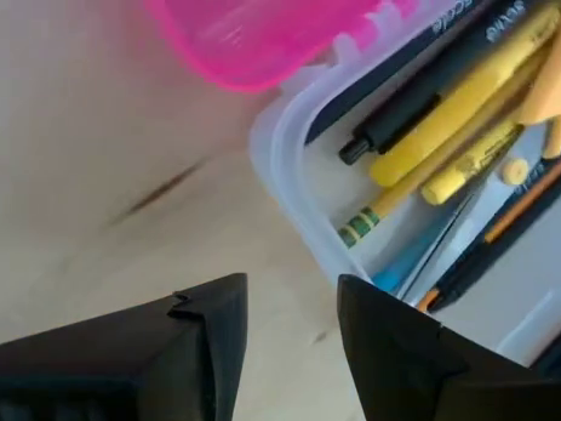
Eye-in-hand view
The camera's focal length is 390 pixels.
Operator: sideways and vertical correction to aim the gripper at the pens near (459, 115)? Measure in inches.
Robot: 2.6 in to the right and 1.7 in up.
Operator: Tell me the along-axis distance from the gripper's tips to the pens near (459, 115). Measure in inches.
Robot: Still 1.9 in.
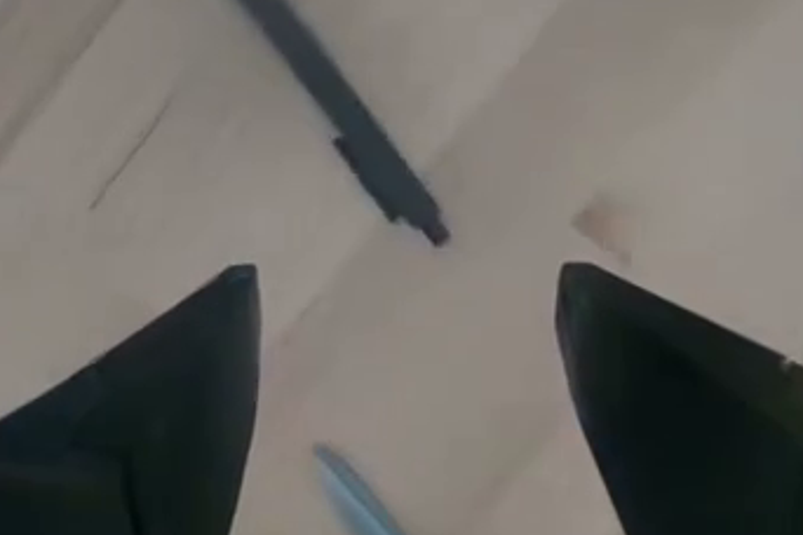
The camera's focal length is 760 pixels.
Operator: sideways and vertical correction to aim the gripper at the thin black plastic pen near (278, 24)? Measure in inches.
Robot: 0.9 in to the left and 0.9 in up.
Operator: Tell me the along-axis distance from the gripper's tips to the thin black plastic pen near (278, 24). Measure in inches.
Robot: Still 4.4 in.
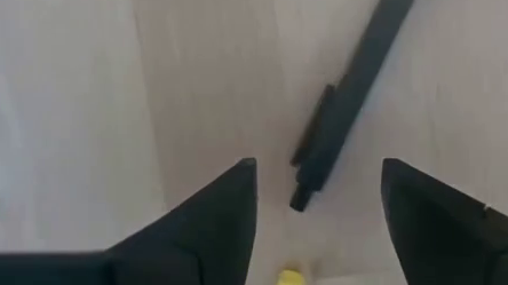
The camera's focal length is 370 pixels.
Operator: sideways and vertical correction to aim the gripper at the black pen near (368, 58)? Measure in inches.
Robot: 0.6 in to the right and 1.2 in up.
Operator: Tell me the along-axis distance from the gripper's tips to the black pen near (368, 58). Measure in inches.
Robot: Still 1.0 in.
